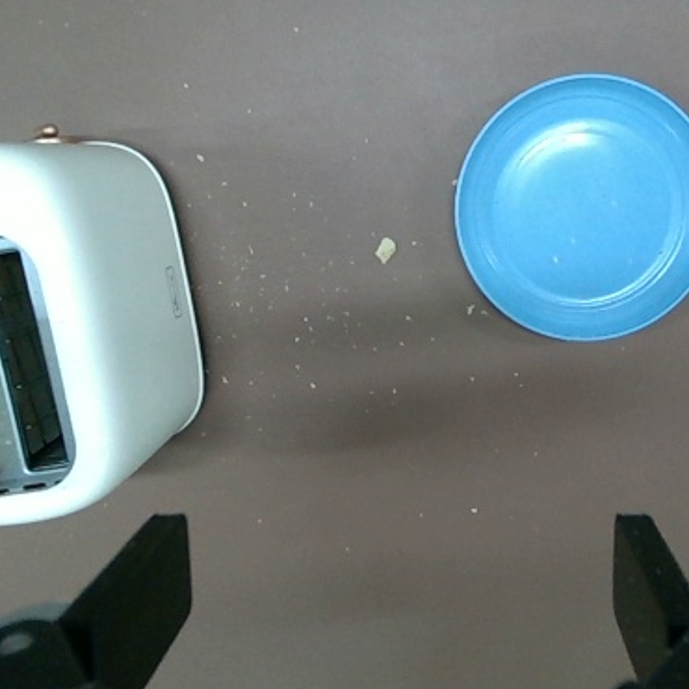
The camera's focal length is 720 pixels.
If the gripper slid straight sideways into the toaster, which side of the toaster, as the camera sees it, would take the hit, left or right?
Answer:
Right
Suppose the toaster moved straight down the image without any sideways drift. Would it end up in the right half of the frame?
Answer:
No
